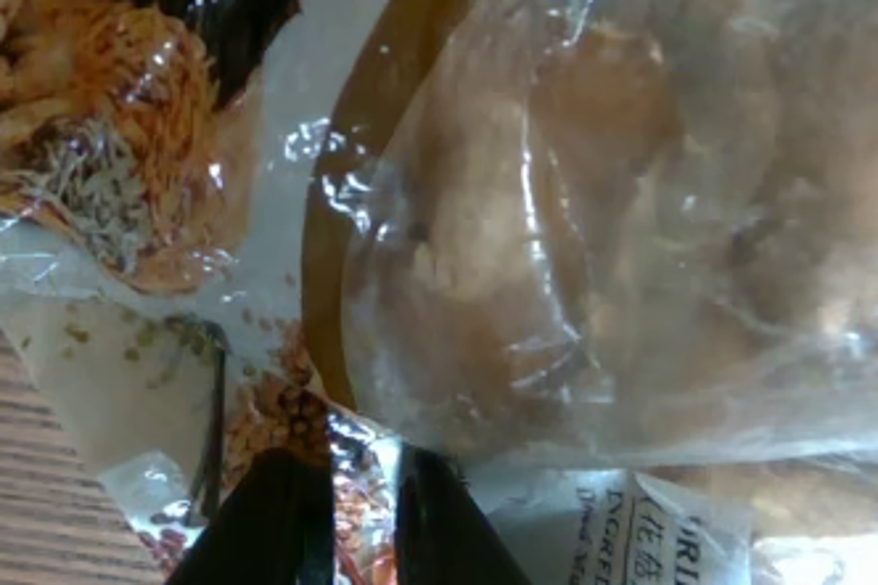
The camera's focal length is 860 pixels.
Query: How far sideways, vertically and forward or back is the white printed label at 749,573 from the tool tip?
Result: 46 millimetres right; 9 millimetres down; 3 millimetres back
